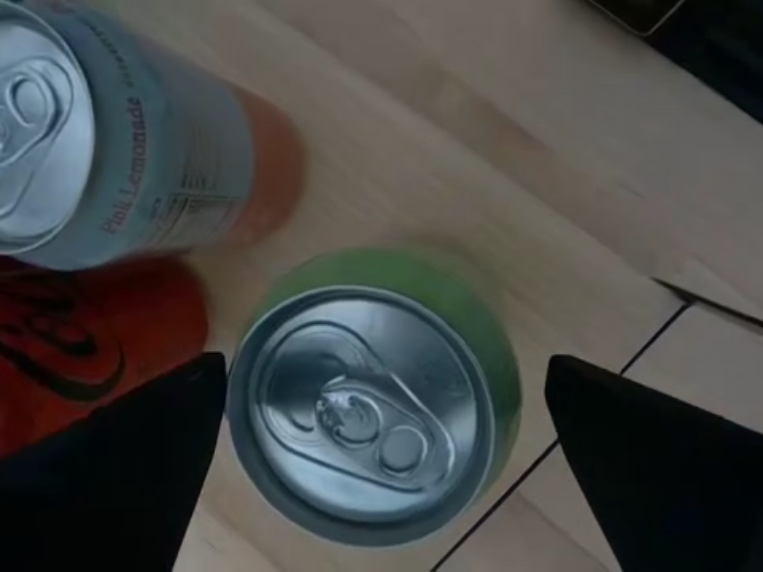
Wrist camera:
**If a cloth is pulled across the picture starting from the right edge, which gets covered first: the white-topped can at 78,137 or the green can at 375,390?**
the green can

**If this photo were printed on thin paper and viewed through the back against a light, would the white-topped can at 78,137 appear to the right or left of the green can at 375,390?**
right

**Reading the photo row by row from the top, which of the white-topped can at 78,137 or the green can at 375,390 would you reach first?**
the white-topped can

